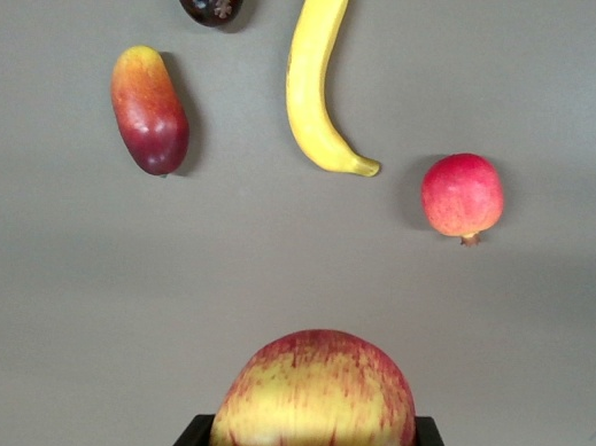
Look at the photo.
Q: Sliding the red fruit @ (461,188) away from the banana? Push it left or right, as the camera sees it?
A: right
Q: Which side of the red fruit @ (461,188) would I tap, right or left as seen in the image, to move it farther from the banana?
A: left
